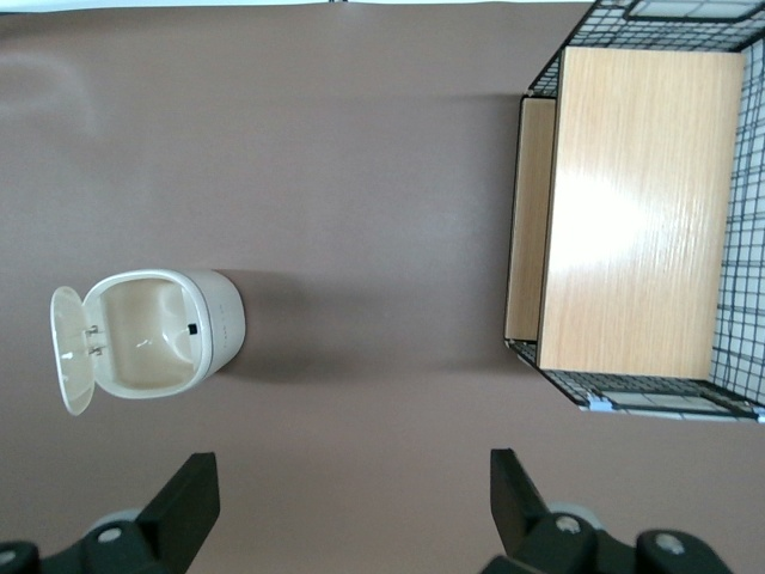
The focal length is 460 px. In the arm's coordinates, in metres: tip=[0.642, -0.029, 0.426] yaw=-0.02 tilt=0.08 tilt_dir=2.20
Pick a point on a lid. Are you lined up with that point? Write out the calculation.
Lid: pixel (69, 325)
Where the gripper would land: (398, 307)
Offset right in the image ≈ -0.303 m
Offset up in the image ≈ 0.005 m, ignoring height (the point only appears below the landing spot because of the viewpoint)
Image right, in the arm's axes = (cos(yaw), sin(yaw)) = (cos(-0.02), sin(-0.02)) = (1.000, -0.020)
Image up, in the arm's axes = (-sin(yaw), cos(yaw)) = (0.020, 1.000)
Move = offset right · image right + offset up · image up = -0.303 · (1.000, -0.020) + 0.005 · (0.020, 1.000) = (-0.303, 0.011) m
New position = tip + move = (0.642, -0.029) + (-0.303, 0.011) = (0.339, -0.018) m
Distance to move = √((-0.303)² + 0.011²) = 0.303 m
Lined up (within 0.02 m)? 0.303 ≥ 0.02, so no
